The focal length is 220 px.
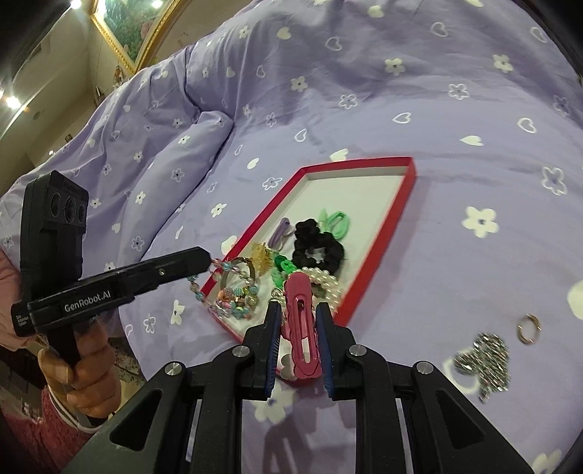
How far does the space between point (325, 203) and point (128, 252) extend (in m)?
0.589

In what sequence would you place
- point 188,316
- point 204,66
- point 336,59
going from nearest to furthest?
point 188,316 < point 336,59 < point 204,66

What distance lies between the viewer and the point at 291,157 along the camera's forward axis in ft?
1.503

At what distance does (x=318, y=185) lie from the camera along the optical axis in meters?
0.368

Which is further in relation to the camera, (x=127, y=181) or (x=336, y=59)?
(x=127, y=181)

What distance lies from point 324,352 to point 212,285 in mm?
266

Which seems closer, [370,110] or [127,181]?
[370,110]

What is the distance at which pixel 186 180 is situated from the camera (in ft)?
2.069

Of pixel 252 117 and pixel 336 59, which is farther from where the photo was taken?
pixel 252 117

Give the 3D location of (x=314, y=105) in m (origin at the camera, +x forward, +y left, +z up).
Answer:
(0.450, -0.043, 0.340)

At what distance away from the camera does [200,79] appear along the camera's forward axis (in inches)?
23.17

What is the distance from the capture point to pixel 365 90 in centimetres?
37.8

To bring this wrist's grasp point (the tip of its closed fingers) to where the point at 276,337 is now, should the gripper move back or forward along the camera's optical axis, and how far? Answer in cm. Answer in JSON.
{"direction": "back", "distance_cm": 3.8}

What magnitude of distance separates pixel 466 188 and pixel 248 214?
0.355 metres

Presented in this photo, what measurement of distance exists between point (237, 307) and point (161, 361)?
182 mm

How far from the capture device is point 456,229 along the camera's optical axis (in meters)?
0.187

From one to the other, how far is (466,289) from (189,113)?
103.9 centimetres

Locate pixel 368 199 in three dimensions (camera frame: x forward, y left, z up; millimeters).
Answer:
(282, -96, 67)

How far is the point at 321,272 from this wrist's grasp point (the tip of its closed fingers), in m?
0.082

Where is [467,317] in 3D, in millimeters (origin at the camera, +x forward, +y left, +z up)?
(136, -137, -54)

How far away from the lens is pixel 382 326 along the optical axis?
17.0 centimetres

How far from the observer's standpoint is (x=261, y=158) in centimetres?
52.7

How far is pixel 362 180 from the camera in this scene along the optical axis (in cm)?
31.3

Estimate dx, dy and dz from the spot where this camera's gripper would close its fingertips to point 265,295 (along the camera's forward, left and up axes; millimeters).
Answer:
(137, 38, -18)

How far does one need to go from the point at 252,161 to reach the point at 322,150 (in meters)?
0.212

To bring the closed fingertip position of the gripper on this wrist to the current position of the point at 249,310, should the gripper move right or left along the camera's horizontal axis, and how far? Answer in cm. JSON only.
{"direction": "left", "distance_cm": 5.6}

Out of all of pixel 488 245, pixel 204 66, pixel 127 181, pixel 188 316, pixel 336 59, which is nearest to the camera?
pixel 488 245
